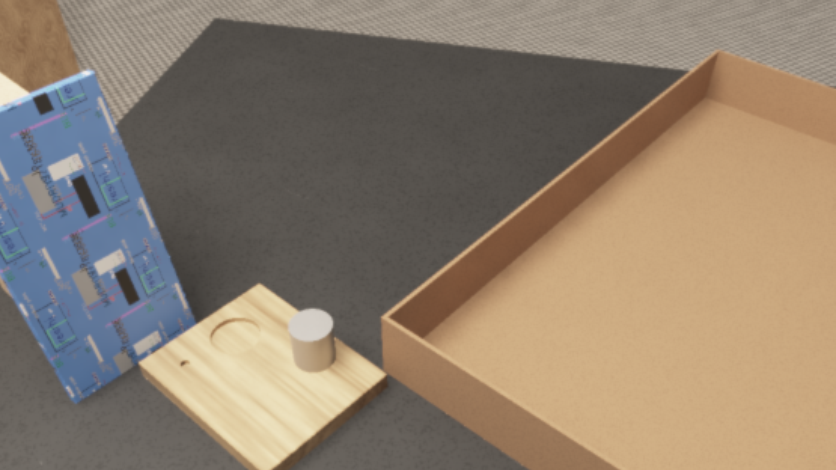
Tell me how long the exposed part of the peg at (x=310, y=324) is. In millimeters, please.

24

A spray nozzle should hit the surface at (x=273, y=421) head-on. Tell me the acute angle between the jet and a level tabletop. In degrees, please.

90

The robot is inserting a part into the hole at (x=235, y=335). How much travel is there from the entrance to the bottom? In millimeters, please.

3

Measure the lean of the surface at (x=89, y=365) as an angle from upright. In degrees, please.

12

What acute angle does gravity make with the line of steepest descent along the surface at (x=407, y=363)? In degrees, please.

0

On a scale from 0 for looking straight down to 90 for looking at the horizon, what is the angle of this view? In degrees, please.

50

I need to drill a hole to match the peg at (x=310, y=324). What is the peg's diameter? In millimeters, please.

23

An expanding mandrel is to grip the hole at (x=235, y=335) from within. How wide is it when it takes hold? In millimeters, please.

27

